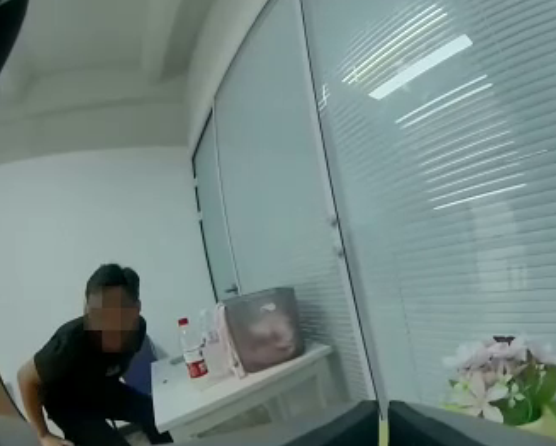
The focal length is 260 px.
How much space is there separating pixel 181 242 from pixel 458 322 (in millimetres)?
2475

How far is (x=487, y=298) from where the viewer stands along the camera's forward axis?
373 mm

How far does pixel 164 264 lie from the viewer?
8.014ft

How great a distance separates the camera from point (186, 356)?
792mm

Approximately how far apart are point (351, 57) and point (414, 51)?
0.223 m

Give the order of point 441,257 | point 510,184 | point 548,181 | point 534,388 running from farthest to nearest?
point 441,257
point 510,184
point 548,181
point 534,388

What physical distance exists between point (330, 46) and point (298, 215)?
575 millimetres

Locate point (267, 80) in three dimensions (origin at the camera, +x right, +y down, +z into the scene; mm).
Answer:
(-75, -622, 1147)

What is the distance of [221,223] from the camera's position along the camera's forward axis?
1.886 m

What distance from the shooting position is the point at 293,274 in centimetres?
104.0

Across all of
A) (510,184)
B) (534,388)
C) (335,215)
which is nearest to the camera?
(534,388)

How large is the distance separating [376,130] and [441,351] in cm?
58.7

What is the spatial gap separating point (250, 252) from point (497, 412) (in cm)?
131.4

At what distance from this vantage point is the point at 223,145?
67.34 inches

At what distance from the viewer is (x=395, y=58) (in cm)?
55.8

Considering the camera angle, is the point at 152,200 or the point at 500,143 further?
the point at 152,200

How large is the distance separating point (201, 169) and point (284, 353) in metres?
1.916

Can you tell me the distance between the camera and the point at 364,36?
2.116 feet

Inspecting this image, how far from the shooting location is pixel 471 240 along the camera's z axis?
0.407 meters

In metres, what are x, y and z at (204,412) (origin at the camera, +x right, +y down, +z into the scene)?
(-0.238, 0.492, 0.621)

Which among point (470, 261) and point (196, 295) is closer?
point (470, 261)

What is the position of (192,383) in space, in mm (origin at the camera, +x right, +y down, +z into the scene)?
(-323, 515, 807)

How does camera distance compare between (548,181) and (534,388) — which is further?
(548,181)
